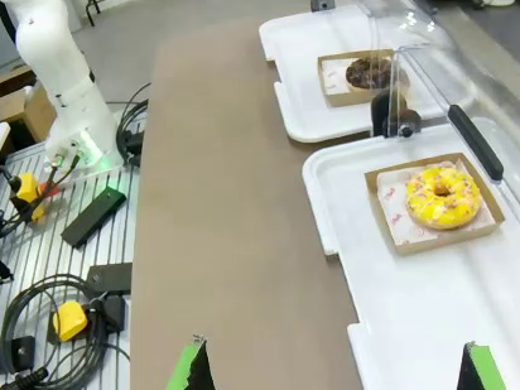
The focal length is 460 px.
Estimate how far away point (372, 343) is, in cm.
47.5
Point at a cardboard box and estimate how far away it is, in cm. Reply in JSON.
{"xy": [463, 234], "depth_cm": 52.9}
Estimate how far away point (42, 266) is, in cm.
80.9
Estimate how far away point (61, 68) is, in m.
0.800
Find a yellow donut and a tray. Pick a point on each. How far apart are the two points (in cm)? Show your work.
Yellow donut: at (444, 200), depth ≈ 54.8 cm
Tray: at (495, 290), depth ≈ 49.4 cm
Difference across the image ≈ 11.6 cm
Depth difference = 54.8 − 49.4 = 5.4 cm
Distance = √(difference across the image² + depth difference²) = √(11.6² + 5.4²) = 12.8 cm
